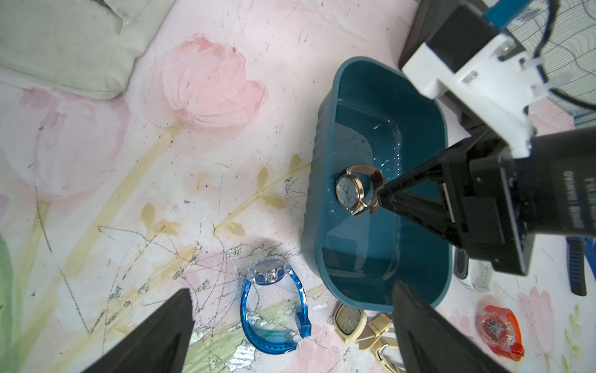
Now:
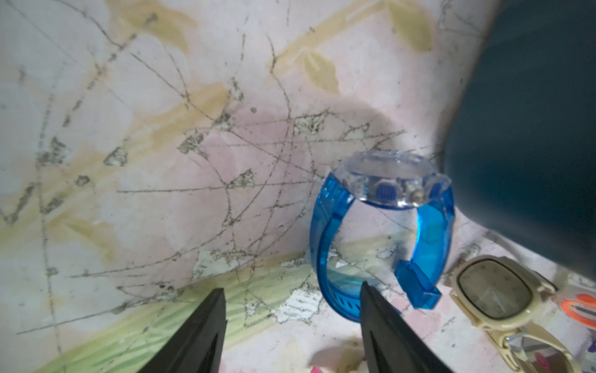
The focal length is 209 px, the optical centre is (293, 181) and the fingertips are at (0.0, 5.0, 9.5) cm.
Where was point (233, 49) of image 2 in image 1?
[196, 230]
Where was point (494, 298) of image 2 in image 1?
[349, 323]
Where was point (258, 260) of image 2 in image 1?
[214, 330]
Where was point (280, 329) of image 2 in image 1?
out of view
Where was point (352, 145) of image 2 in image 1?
[256, 256]
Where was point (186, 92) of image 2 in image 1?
[176, 252]
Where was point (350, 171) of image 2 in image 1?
[251, 270]
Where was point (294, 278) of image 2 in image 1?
[236, 338]
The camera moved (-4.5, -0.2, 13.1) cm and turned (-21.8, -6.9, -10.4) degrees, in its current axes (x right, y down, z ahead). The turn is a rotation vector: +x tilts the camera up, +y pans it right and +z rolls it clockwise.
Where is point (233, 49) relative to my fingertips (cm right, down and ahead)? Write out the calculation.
Match in image 1: (196, 230)
Lens distortion: small, but non-square pixels can throw off triangulation
Depth by eye ≈ 8.3 cm
Right of the camera ≈ -2.4 cm
Down from the camera ≈ -4.9 cm
From the fingertips = (right, down, depth) - fingertips = (-2.4, -4.9, 8.3) - (0.0, 5.0, 9.5) = (-2.4, -9.9, -1.2) cm
Between the fingers? no
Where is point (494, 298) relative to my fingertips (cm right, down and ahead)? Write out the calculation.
Match in image 1: (349, 323)
Lens distortion: small
With the camera's turn undone = (349, 323) rotated by (21.8, 6.9, 10.4) degrees = (349, 238)
Parallax in x = 349 - 494 = -145 px
Pixels from centre = 349 - 293 = 56 px
Depth = (focal length × move right - pixels from centre × move ahead) / parallax = (209 × (-4.5) - 56 × 13.1) / (-145) = (-940.5 - 733.6) / (-145) = -1674.1 / (-145) = 11.5 cm
Right of the camera ≈ 11.1 cm
Down from the camera ≈ 6.0 cm
From the fingertips = (right, down, depth) - fingertips = (11.1, 6.0, 11.5) - (0.0, 5.0, 9.5) = (11.1, 1.0, 2.0) cm
Between the fingers? no
